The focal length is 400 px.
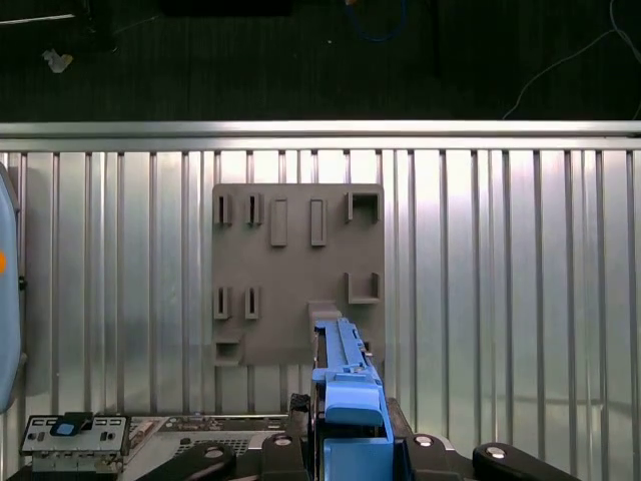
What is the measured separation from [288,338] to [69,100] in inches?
50.11

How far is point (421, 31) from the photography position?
131.5cm

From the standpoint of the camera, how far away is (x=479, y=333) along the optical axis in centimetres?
48.9

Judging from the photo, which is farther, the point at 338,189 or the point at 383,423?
the point at 338,189

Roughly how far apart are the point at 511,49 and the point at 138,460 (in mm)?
1527

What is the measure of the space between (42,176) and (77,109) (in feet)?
3.265

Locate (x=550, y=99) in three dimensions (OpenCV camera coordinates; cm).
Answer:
(77.8, -49.4, 132.8)

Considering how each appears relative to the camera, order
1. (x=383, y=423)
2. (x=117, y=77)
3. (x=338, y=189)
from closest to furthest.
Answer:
(x=383, y=423), (x=338, y=189), (x=117, y=77)

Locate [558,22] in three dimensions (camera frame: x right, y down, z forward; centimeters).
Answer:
(81.1, -76.1, 133.7)

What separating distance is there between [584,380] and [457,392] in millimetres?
162

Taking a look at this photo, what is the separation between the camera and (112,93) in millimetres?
1289

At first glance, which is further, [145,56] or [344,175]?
[145,56]

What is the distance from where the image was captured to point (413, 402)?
486 millimetres

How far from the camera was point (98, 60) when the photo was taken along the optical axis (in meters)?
1.288

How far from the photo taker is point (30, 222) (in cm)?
47.9

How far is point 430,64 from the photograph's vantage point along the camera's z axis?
1.314 metres

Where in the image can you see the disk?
(345, 370)

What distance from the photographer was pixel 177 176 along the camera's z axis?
0.483 meters

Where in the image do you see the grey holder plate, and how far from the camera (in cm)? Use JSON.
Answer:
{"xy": [297, 271], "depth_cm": 47.4}
